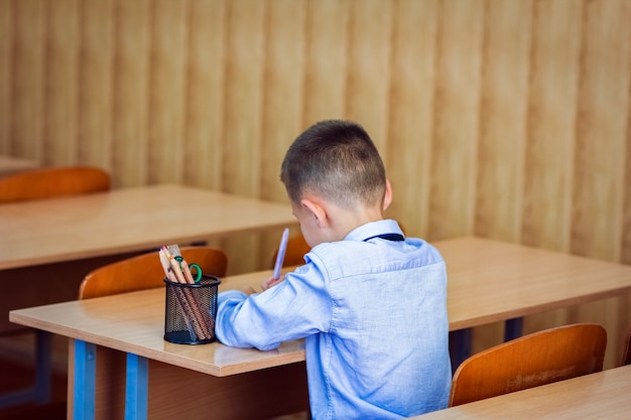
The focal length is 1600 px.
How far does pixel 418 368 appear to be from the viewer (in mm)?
3233

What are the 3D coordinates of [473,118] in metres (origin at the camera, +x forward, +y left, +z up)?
(5.54, -0.55, 0.32)

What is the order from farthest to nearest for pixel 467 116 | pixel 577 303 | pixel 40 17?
pixel 40 17 → pixel 467 116 → pixel 577 303

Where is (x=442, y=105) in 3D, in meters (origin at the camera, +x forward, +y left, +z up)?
(5.64, -0.45, 0.37)

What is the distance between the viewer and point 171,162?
22.8 ft

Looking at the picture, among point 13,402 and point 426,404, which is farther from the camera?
point 13,402

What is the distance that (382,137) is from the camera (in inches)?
232

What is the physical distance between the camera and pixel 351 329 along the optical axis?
10.3 feet

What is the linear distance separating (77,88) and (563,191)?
294 cm

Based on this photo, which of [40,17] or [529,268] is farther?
[40,17]

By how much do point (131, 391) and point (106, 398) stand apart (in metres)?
0.27

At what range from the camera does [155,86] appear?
7.00 m

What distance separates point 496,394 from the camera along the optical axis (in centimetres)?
299

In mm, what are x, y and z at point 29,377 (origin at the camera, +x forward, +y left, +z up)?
(7095, 1268, -742)

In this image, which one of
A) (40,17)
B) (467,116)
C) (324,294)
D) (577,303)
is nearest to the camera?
(324,294)

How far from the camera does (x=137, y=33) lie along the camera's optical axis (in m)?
7.07

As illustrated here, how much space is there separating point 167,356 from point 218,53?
3.64 metres

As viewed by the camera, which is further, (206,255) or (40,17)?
(40,17)

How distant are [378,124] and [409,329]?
8.94 ft

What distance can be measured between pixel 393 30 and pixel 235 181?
3.83 feet

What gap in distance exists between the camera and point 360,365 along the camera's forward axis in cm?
317

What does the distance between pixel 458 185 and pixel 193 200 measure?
100 cm

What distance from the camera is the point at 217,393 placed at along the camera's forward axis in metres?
3.88
